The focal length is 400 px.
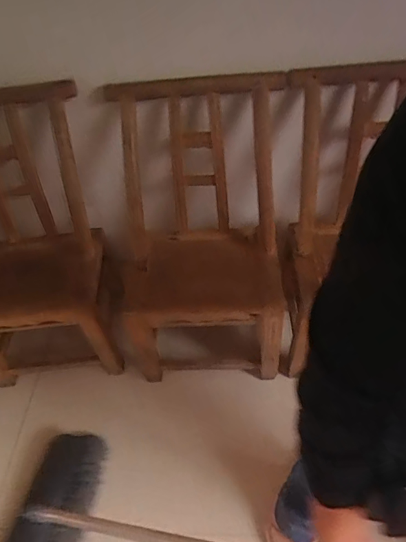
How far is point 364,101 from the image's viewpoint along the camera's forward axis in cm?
94.7

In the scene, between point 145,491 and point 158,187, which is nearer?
point 145,491

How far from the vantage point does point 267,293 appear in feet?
3.452

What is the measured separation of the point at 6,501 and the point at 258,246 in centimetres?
94.0

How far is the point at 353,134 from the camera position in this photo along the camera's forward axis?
3.175 ft

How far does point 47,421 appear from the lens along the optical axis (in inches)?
45.73

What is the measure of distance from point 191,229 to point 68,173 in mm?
441

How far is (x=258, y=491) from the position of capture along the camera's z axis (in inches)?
41.94

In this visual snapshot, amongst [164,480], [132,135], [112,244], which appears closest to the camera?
[132,135]

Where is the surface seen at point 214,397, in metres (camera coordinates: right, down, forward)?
(0.038, 0.402, 1.273)

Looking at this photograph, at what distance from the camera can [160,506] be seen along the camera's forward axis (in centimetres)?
104.9

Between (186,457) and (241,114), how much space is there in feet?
3.129

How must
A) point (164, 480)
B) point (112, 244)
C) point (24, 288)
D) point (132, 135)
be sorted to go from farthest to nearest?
point (112, 244) → point (24, 288) → point (164, 480) → point (132, 135)

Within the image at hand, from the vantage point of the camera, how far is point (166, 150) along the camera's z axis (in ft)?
3.803

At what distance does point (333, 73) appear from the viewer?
898 mm

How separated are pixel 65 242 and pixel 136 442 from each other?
611 millimetres

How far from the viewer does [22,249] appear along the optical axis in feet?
3.721

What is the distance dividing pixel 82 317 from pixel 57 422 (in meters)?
0.328

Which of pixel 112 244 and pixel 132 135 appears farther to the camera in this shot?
pixel 112 244

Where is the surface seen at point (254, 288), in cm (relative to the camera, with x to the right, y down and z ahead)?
(13.2, 4.4, 103.0)

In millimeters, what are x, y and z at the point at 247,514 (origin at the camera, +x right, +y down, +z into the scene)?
(116, 627, 1031)

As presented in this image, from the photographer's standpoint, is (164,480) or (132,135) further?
(164,480)

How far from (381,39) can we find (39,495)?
4.492ft
